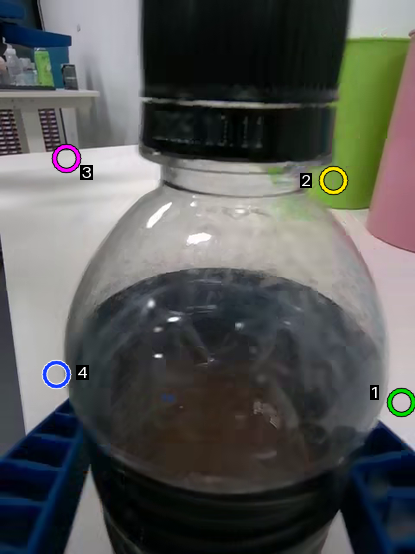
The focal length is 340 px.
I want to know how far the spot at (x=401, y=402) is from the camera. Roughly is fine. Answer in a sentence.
The range from the camera to the spot at (x=401, y=402) is 211 millimeters.
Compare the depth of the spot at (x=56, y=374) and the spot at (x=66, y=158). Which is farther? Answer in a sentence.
Of the spot at (x=56, y=374) and the spot at (x=66, y=158), the one with the larger depth is the spot at (x=66, y=158).
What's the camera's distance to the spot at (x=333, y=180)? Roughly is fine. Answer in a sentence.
By my estimate, the spot at (x=333, y=180) is 515 millimeters from the camera.
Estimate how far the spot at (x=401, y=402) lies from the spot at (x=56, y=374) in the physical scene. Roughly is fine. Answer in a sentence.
The spot at (x=56, y=374) and the spot at (x=401, y=402) sit about 222 millimeters from each other.
